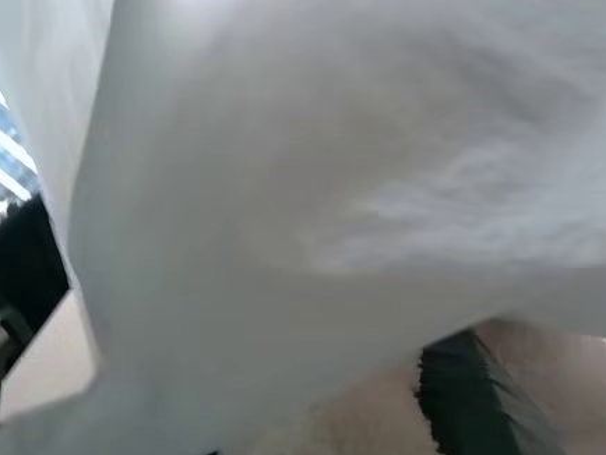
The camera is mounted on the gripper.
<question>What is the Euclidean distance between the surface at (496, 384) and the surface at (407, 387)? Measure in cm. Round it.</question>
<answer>Somewhere around 1 cm.</answer>
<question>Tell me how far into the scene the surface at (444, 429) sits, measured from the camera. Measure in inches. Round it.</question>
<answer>Estimated at 2 in.</answer>
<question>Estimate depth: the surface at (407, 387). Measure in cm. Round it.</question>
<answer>Roughly 6 cm.</answer>
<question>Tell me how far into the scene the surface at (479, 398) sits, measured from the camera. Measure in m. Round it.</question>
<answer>The depth is 0.06 m.</answer>
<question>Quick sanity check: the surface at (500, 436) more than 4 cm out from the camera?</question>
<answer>yes</answer>
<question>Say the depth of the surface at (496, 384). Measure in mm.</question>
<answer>About 62 mm from the camera.</answer>
